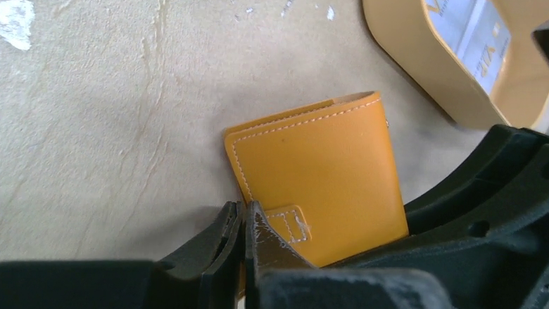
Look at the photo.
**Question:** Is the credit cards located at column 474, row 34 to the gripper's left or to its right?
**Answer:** right

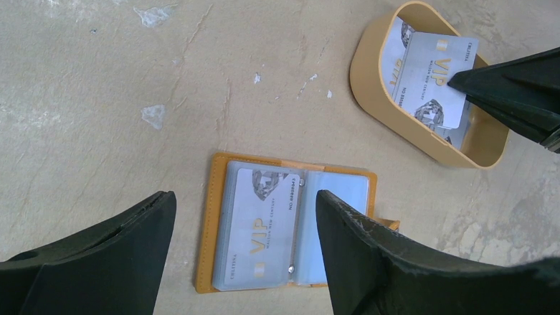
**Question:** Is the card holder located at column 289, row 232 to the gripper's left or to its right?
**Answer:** right

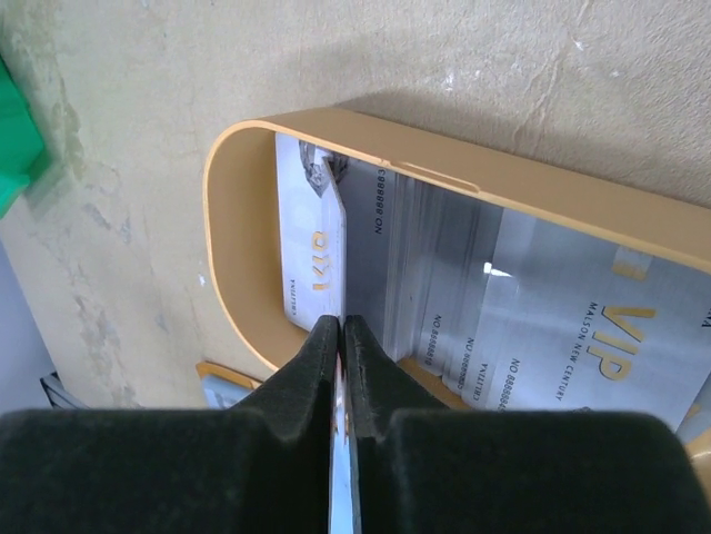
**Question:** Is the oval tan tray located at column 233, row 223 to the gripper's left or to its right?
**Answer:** left

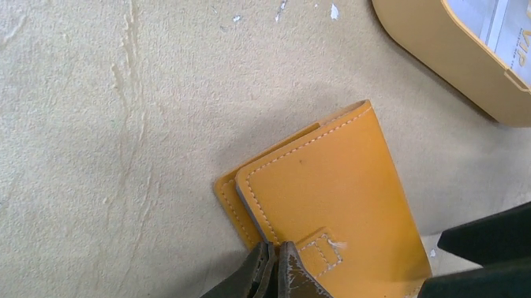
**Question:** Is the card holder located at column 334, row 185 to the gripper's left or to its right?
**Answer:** right

